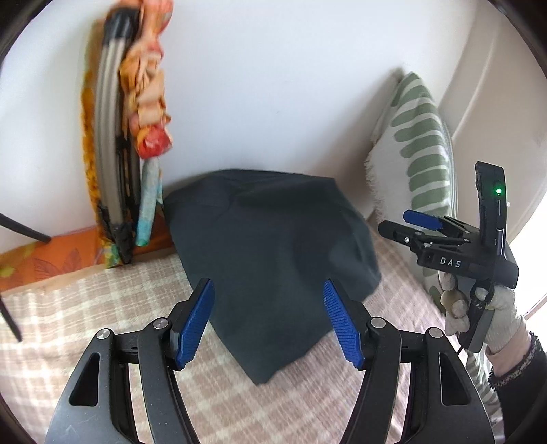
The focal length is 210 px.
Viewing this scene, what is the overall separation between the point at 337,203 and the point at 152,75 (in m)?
0.274

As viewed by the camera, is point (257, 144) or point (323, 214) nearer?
point (323, 214)

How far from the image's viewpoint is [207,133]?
0.270 metres

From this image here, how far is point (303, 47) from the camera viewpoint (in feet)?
0.744

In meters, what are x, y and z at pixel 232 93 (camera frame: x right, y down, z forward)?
(-0.052, -0.183, 0.242)

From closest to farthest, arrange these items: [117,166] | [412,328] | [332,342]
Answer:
1. [117,166]
2. [332,342]
3. [412,328]

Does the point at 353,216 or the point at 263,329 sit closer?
the point at 263,329

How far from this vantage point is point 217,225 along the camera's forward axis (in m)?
0.252

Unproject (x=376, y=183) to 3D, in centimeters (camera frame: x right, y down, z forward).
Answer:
(26.5, -11.0, 47.6)

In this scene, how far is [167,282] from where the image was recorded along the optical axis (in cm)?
24.3

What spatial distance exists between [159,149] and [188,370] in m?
0.236

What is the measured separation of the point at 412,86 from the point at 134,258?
2.212 ft

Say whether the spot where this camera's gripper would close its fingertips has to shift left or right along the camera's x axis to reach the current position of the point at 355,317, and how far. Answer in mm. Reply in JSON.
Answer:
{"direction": "right", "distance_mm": 35}

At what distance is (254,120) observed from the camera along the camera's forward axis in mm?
297

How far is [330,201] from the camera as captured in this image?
0.289m

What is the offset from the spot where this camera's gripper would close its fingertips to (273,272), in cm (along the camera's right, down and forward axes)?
(0.3, 1.5, 9.8)

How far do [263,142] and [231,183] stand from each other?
0.095 meters

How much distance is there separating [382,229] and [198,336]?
20.1 centimetres

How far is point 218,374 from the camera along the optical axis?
18.6 centimetres

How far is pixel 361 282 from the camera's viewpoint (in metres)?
0.246

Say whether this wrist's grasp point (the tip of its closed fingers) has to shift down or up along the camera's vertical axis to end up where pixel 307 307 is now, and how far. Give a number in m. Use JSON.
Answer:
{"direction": "down", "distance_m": 0.050}

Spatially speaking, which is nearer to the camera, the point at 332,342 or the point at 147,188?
the point at 147,188

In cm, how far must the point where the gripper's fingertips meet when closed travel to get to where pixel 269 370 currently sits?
10.3

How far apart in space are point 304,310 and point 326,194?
0.166m

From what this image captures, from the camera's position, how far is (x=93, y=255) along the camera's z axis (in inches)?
8.62

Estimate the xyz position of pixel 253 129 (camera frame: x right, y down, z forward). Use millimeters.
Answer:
(-27, -156, 309)

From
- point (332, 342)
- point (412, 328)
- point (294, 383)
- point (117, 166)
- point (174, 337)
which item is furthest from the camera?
point (412, 328)
